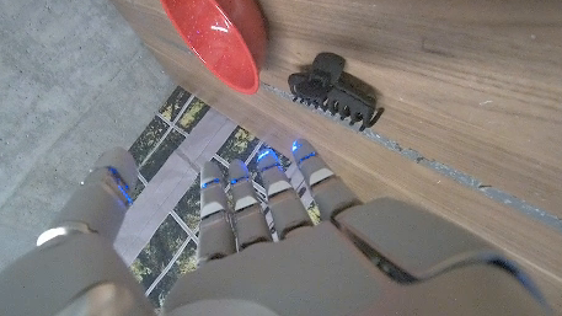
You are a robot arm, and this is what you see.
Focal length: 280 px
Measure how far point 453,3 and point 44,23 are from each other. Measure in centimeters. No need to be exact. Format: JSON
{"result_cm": 91}

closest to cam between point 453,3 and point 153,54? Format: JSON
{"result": "point 453,3"}

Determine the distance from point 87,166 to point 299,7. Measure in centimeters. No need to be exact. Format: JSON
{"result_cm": 94}

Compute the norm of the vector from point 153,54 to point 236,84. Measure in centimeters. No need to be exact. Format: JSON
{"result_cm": 67}

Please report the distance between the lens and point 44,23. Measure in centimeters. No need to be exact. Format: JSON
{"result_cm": 68}

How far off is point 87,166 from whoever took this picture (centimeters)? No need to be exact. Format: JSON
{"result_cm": 89}

